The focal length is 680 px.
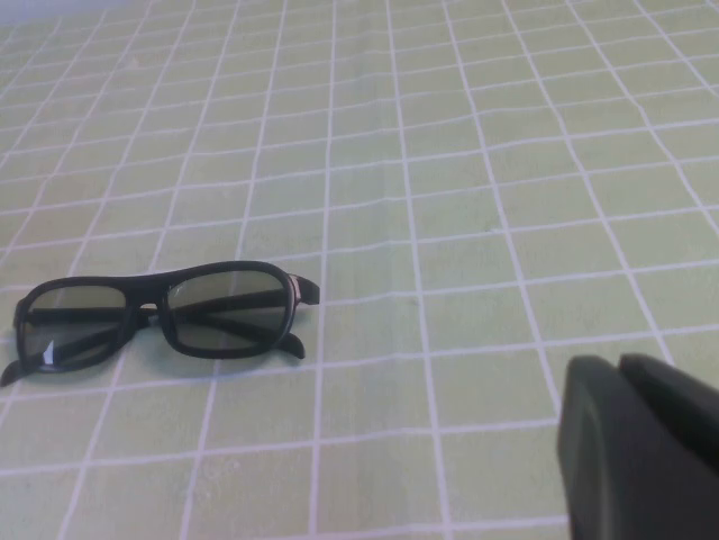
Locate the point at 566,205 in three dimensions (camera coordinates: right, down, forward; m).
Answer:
(0.111, -0.042, 0.364)

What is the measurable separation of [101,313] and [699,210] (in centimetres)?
30.2

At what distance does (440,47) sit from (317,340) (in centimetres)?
32.3

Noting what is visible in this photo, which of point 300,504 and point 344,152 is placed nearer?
point 300,504

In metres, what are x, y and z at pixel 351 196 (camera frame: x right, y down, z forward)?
(-0.004, -0.052, 0.403)

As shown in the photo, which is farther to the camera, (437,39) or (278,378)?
(437,39)

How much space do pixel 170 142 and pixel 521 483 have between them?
34.9cm

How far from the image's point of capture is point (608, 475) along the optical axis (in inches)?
2.90

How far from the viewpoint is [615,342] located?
28.8 centimetres

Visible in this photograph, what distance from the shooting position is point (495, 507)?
0.240 m

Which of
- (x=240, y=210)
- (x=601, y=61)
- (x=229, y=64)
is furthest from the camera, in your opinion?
(x=229, y=64)

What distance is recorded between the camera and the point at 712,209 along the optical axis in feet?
1.124

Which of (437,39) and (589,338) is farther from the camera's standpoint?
(437,39)

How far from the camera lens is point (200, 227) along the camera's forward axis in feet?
1.306

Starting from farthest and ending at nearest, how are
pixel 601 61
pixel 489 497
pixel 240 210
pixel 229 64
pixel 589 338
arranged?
pixel 229 64 → pixel 601 61 → pixel 240 210 → pixel 589 338 → pixel 489 497

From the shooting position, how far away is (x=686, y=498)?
0.219 ft

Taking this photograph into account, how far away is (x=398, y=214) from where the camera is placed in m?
0.383

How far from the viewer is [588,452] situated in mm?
85

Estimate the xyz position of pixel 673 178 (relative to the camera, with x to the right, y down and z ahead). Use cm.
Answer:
(16.9, -5.7, 36.8)

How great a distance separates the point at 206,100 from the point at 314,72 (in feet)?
0.286

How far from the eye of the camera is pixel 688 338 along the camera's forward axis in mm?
284

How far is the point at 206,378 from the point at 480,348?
0.403 feet

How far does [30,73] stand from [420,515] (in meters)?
0.555
